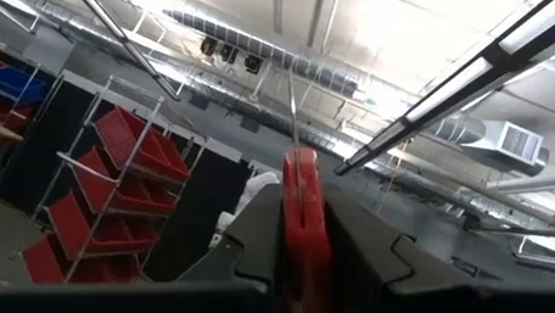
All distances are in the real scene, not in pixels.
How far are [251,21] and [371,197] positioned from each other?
2225 mm

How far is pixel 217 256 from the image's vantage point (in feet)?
0.222

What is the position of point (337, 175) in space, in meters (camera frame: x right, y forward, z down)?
(0.597, 3.971, 0.191)

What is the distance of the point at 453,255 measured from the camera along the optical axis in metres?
4.145

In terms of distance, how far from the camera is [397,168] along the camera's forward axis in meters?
3.925

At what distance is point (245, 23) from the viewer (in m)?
3.002

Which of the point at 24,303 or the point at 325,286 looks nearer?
the point at 24,303

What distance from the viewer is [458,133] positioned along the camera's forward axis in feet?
9.150

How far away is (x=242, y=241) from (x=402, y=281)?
0.028m

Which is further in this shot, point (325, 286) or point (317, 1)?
point (317, 1)

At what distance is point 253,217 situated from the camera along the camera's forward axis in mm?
85

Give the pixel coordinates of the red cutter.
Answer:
(301, 236)

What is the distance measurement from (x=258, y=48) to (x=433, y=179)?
2.114 meters

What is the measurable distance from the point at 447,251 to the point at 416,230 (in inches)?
14.57

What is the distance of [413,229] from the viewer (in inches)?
163.52

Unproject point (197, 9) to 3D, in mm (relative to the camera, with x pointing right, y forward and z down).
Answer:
(-615, 2957, -1133)

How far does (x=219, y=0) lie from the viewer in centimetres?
296.5
